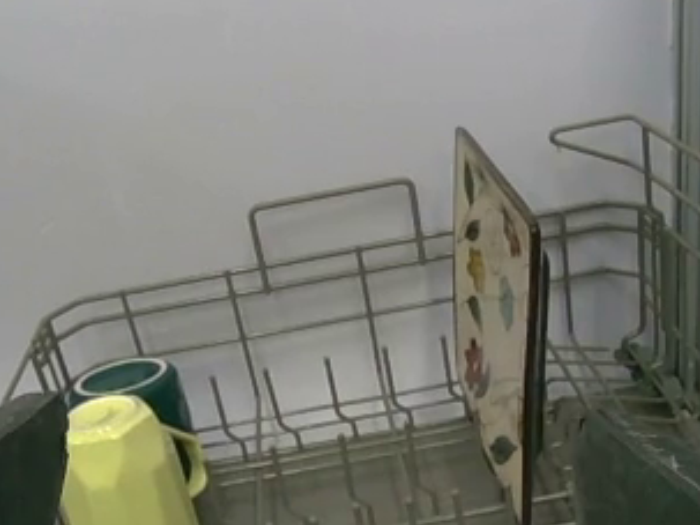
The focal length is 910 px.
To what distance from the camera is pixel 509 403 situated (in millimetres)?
604

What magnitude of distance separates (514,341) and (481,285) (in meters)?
0.106

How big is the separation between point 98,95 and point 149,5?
0.253 feet

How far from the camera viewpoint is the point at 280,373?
779 millimetres

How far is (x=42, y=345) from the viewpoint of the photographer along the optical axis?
2.280ft

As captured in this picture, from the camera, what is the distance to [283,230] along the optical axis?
28.73 inches

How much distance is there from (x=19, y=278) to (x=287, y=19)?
11.79 inches

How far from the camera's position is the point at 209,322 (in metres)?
0.755

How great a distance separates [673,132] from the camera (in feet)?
2.336

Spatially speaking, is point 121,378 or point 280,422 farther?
point 280,422

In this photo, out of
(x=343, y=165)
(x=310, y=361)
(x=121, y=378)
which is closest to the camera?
(x=121, y=378)

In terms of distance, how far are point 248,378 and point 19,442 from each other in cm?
65.6

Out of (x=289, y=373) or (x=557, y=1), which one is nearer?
(x=557, y=1)

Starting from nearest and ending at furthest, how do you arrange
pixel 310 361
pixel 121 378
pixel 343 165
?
pixel 121 378, pixel 343 165, pixel 310 361

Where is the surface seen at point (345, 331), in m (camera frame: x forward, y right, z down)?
(0.769, -0.004, 0.060)

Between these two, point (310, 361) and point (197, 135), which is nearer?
point (197, 135)

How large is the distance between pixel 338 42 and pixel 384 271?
7.40 inches

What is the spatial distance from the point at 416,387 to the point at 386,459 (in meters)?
0.092

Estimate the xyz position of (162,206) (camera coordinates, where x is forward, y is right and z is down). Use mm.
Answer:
(715, -148, -43)

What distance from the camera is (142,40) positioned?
2.175ft

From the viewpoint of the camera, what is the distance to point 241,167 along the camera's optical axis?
27.83 inches

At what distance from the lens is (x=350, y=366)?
78.2 cm

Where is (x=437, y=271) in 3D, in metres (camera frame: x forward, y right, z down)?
(0.753, 0.072, 0.008)
